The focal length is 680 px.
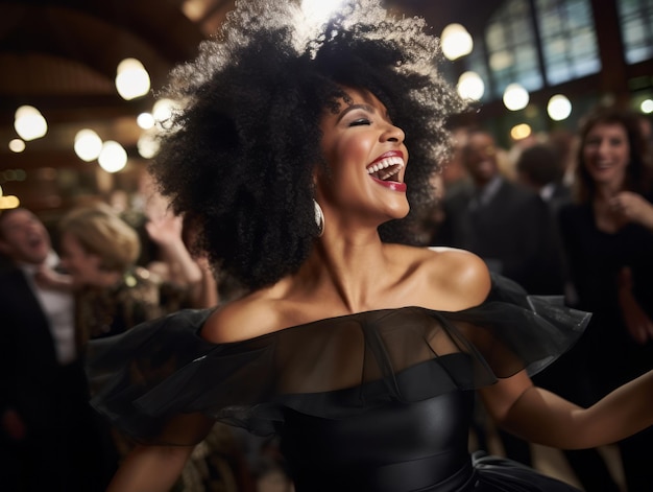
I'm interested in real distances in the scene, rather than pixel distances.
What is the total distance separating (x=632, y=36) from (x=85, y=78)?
36.0ft

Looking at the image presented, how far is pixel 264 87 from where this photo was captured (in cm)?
140

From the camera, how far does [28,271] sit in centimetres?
346

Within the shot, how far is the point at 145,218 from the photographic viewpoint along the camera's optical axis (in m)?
3.97

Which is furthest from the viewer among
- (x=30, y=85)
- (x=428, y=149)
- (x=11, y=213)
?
(x=30, y=85)

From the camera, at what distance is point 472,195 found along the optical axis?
4.06 meters

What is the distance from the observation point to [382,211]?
1341mm

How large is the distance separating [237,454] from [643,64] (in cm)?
695

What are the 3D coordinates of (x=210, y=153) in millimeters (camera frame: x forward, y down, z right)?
(1426, -194, -243)

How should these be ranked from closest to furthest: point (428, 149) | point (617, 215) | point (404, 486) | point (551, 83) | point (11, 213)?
1. point (404, 486)
2. point (428, 149)
3. point (617, 215)
4. point (11, 213)
5. point (551, 83)

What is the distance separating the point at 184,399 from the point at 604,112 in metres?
2.28

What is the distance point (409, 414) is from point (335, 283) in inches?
11.9

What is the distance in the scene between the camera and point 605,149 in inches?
108

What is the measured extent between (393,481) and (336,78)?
822 millimetres

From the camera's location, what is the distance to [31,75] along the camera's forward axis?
1430 centimetres

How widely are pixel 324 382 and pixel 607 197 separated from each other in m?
1.87

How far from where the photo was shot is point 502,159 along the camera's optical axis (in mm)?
5117

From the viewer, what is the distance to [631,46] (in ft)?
26.3

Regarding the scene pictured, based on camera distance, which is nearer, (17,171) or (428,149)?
(428,149)

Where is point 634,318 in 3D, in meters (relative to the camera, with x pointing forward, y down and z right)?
(2.48, 0.26, 1.12)

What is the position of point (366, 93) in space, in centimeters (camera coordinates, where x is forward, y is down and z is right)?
(144, -32, 9)

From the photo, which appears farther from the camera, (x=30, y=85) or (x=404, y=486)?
(x=30, y=85)
